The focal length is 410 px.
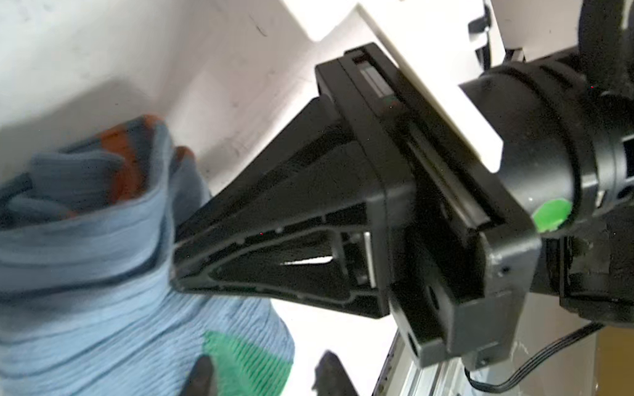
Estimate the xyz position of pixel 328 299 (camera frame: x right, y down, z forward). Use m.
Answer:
(0.003, 0.033, 0.155)

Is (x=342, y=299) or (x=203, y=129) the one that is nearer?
(x=342, y=299)

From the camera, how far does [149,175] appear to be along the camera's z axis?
0.438 ft

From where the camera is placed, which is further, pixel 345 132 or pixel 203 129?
pixel 203 129

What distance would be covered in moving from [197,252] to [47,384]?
0.176 ft

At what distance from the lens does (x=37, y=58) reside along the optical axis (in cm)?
12.9

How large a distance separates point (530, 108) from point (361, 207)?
0.209 ft

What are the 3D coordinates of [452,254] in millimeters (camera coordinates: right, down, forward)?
(37, 14, 126)

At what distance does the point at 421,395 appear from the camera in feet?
1.183

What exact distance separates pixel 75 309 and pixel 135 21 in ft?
0.351

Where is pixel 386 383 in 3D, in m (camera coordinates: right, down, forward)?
(0.046, 0.121, 0.324)

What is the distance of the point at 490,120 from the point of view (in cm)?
13.8

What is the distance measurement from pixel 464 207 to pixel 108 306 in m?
0.103

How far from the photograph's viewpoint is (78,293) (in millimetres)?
116

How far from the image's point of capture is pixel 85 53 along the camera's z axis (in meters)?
0.142

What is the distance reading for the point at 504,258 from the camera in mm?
107

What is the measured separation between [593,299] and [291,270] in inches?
11.86

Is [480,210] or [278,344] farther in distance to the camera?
[278,344]

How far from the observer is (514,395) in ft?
1.694

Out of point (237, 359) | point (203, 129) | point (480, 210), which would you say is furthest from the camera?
point (203, 129)

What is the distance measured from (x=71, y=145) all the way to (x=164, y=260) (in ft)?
0.183

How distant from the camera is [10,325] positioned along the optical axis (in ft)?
0.357

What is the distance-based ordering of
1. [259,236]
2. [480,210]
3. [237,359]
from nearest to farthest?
[480,210] → [259,236] → [237,359]
